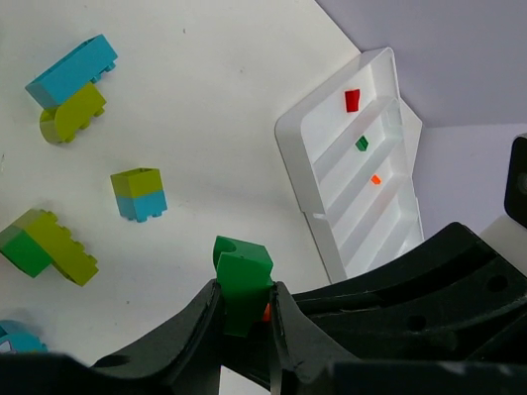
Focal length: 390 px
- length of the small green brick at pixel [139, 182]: 0.042m
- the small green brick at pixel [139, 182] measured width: 0.025m
